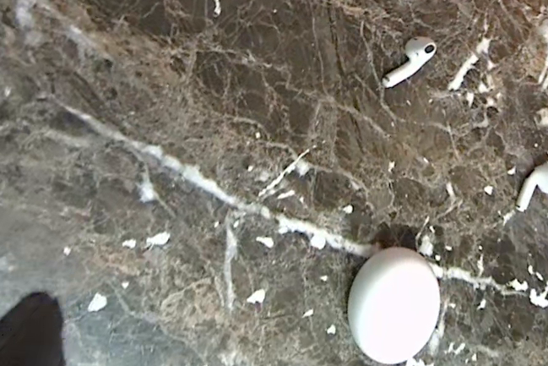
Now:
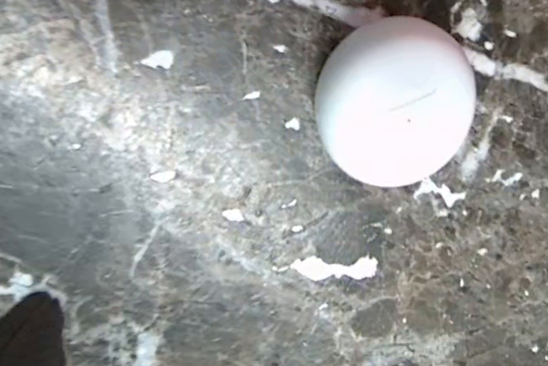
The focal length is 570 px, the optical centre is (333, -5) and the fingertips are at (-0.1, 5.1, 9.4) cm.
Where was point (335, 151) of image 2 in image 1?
[360, 346]
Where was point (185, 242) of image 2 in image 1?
out of view
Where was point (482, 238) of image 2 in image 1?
out of view
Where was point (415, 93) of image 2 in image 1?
[407, 296]
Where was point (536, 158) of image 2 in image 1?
[471, 331]
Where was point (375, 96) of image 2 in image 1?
[386, 301]
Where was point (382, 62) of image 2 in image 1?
[386, 278]
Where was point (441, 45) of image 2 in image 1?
[417, 262]
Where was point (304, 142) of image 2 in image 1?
[338, 342]
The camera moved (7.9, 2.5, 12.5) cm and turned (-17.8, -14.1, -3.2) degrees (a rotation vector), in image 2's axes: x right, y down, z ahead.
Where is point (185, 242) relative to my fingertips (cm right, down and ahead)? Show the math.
In image 1: out of view, so can't triangulate
Depth by eye ≈ 18.1 cm
Right of the camera ≈ -4.7 cm
Down from the camera ≈ 7.3 cm
Offset = (right, down, depth) − fingertips = (-4.7, 7.3, 18.1) − (-0.1, 5.1, 9.4) = (-4.6, 2.2, 8.7) cm
Between the fingers? no
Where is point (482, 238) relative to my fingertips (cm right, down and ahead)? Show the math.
In image 1: out of view, so can't triangulate
Depth by eye ≈ 21.2 cm
Right of the camera ≈ 5.6 cm
Down from the camera ≈ 8.5 cm
Offset = (right, down, depth) − fingertips = (5.6, 8.5, 21.2) − (-0.1, 5.1, 9.4) = (5.7, 3.4, 11.8) cm
Between the fingers? no
